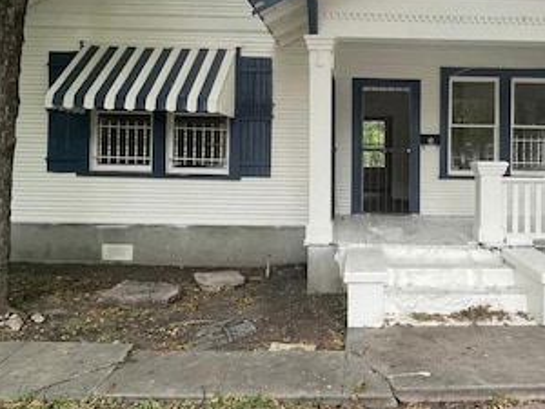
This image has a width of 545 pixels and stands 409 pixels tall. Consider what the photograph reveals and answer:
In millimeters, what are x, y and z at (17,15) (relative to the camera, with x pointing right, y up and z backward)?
(-2547, 1986, -5740)

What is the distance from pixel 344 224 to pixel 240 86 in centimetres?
266

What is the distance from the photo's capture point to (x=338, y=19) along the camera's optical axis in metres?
5.95

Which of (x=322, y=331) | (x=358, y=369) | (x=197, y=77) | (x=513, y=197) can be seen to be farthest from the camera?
(x=197, y=77)

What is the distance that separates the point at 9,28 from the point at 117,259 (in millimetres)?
3808

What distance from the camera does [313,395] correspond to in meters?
3.71

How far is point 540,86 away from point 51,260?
8.18m

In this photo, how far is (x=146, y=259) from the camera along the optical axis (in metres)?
8.41

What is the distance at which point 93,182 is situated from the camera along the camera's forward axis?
28.0ft

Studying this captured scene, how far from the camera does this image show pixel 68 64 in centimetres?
837

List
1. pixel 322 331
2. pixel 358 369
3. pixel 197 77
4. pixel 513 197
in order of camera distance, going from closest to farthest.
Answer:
1. pixel 358 369
2. pixel 322 331
3. pixel 513 197
4. pixel 197 77

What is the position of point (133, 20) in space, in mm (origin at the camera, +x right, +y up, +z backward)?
(-2058, 2873, -8252)

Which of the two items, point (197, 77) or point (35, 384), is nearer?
point (35, 384)

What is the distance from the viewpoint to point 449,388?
358 cm

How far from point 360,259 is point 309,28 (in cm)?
277

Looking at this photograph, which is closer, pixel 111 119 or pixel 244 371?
pixel 244 371

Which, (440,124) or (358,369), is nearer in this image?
(358,369)

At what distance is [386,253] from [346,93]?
11.3 ft

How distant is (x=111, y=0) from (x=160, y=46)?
3.35ft

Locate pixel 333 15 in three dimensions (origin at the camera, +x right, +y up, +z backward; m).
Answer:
(0.75, 2.28, -5.95)

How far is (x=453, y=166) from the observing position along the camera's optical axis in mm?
8175

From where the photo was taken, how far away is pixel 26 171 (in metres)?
8.66

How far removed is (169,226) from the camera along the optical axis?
27.3ft
